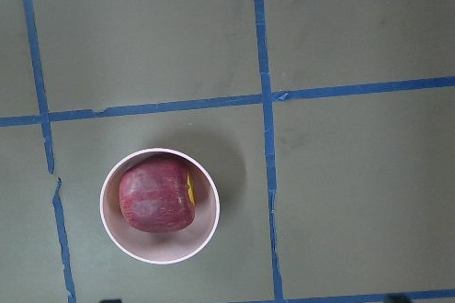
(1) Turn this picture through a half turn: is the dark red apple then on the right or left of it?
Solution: right
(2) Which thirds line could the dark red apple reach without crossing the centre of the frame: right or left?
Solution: left
